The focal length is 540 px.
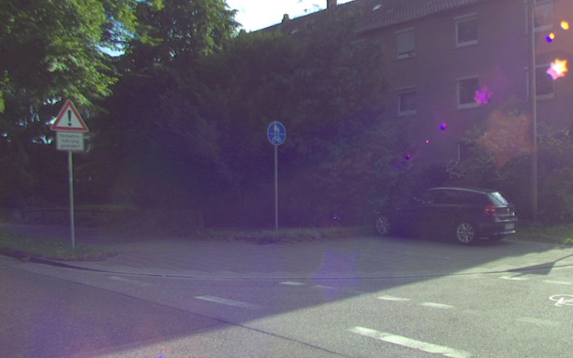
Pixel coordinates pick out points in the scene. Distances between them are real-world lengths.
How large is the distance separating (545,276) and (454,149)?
1591 cm

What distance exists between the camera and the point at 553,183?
15.4 meters

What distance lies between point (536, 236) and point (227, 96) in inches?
415

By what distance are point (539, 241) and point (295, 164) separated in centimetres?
735

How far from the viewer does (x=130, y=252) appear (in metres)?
13.3

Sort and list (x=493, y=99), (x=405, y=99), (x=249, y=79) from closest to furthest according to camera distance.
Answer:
(x=249, y=79)
(x=493, y=99)
(x=405, y=99)

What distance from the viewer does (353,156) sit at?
1676cm

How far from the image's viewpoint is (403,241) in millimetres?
14067

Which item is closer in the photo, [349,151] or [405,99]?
[349,151]

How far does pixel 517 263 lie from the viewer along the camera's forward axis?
10.3 metres

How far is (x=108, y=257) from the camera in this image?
12.7 metres

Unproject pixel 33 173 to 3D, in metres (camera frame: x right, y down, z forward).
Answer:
(-18.60, -0.40, 43.33)

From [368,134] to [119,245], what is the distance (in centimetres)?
882

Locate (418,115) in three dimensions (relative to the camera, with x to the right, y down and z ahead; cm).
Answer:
(636, -299, 2552)

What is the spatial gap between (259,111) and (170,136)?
299cm

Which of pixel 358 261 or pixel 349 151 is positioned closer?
pixel 358 261

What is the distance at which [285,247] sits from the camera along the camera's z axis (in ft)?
43.6

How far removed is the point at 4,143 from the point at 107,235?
1220 inches

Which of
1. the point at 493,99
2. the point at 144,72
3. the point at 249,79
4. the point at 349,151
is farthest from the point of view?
the point at 144,72

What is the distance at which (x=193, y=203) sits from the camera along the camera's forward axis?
63.9ft

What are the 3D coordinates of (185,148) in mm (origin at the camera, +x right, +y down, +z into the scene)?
(-2976, -907, 16857)

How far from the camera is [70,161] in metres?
47.5

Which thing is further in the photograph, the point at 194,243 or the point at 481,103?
the point at 481,103
